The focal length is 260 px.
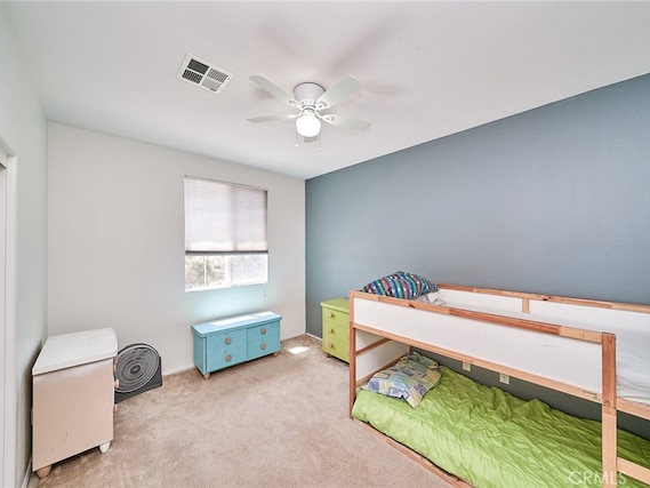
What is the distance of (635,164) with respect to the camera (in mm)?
1787

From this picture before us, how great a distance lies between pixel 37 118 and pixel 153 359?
2.23 meters

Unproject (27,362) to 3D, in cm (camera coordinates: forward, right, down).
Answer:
(166, -191, 76)

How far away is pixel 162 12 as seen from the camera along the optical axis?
1242 millimetres

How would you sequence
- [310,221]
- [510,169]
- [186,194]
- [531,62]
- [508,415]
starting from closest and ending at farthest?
[531,62] < [508,415] < [510,169] < [186,194] < [310,221]

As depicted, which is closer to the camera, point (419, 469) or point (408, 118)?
point (419, 469)

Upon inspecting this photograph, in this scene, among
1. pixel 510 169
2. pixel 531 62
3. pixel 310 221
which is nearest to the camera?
pixel 531 62

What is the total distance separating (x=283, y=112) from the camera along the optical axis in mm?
2184

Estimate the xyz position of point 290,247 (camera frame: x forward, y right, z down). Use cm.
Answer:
(412, -55, 6)

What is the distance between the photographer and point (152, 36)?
1.38 meters

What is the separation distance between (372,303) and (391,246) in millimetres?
1247

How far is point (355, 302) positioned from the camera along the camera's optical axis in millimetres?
2257

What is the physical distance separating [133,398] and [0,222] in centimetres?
196

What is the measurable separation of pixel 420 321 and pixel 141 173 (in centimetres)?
306

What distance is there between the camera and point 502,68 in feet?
5.45

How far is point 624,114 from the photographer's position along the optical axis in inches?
71.5

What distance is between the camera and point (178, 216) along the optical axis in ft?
9.79

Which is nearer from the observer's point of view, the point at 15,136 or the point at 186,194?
the point at 15,136

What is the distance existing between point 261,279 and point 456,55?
3.25 metres

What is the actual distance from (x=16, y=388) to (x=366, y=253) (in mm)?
3108

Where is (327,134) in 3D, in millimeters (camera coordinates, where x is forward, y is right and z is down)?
(2632, 17, -1099)

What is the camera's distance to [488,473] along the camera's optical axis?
4.94 feet
